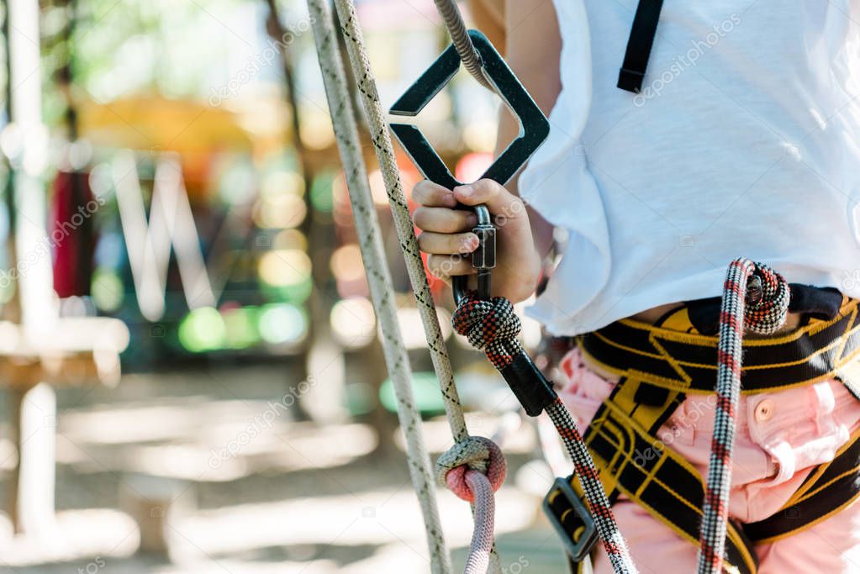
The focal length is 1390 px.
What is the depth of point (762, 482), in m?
1.114
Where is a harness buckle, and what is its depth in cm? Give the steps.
Position in the image: (582, 513)
Opposite edges: (556, 479), (585, 559)
Apparent size = √((585 − 556)² + (559 − 479)²) = 85 px
Real size ≈ 7.2 cm
Distance = focal length × real size ÷ apparent size = 1390 × 7.2 ÷ 85 = 117.7 cm
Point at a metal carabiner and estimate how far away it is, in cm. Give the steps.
Position in the image: (505, 159)
Opposite edges: (469, 33), (484, 298)
Apparent size = √((484 − 469)² + (298 − 33)²) = 265 px
Real size ≈ 19.3 cm
Distance = focal length × real size ÷ apparent size = 1390 × 19.3 ÷ 265 = 101.2 cm
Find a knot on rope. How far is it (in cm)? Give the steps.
Position in the image: (489, 328)
Opposite edges: (462, 298), (515, 354)
Apparent size = √((515 − 462)² + (354 − 298)²) = 77 px
Real size ≈ 5.5 cm
Distance = focal length × real size ÷ apparent size = 1390 × 5.5 ÷ 77 = 99.3 cm
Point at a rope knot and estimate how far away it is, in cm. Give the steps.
Position in the image: (765, 299)
Opposite edges: (762, 263), (767, 334)
Apparent size = √((767 − 762)² + (334 − 263)²) = 71 px
Real size ≈ 5.4 cm
Distance = focal length × real size ÷ apparent size = 1390 × 5.4 ÷ 71 = 105.7 cm
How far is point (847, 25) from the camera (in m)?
1.135
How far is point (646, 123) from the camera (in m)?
1.174
